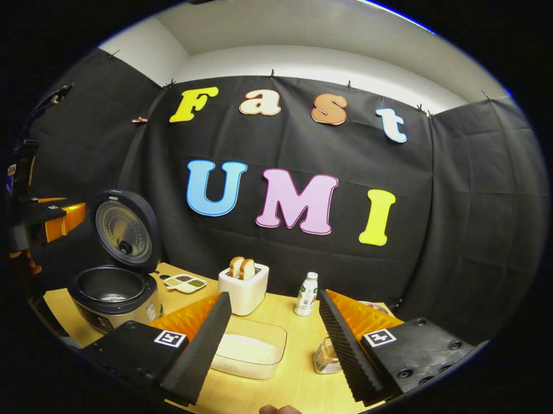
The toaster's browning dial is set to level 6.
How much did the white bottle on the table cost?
I can't tell the bottle's price from the photo.
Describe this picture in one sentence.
A wide-angle view past two black and orange gripper fingers shows a wooden table with kitchen items on it, in front of a black curtain with colourful letters.
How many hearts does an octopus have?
An octopus has three hearts.
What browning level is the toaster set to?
Level 6.
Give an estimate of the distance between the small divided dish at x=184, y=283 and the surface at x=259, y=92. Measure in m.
1.232 m
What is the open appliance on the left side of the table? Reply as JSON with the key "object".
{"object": "rice cooker"}
